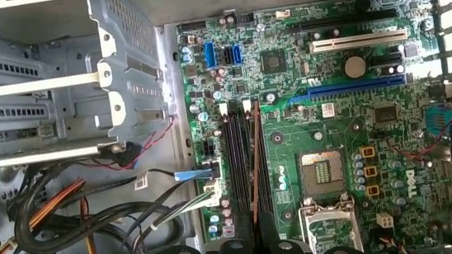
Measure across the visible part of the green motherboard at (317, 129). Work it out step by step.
Real span: about 23.5 cm
Edge pixels: (192, 145), (450, 114)
Span in pixels = sqrt((450 - 192)^2 + (145 - 114)^2) = 260 px
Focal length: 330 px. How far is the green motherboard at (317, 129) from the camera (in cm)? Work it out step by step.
Distance = focal length * real span / span in pixels = 330 * 23.5 / 260 = 29.8 cm
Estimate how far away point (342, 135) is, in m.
0.308
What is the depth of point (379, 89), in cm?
30.6
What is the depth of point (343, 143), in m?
0.308
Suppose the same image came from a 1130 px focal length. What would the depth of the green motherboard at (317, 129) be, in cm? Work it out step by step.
Distance = focal length * real span / span in pixels = 1130 * 23.5 / 260 = 102.1 cm
